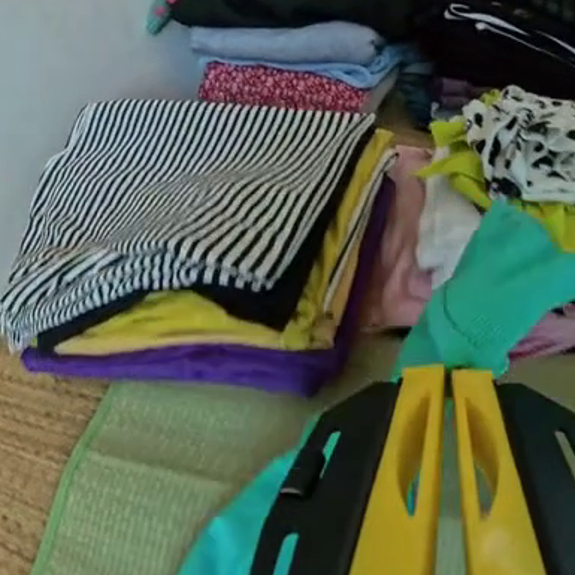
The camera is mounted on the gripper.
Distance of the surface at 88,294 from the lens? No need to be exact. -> 0.48 meters
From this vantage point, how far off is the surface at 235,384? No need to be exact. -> 0.52 meters
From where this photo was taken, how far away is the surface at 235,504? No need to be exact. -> 0.42 meters
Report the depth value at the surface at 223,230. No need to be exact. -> 0.44 meters
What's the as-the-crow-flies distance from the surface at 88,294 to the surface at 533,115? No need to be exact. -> 0.56 meters
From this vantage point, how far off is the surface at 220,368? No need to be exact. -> 0.51 meters
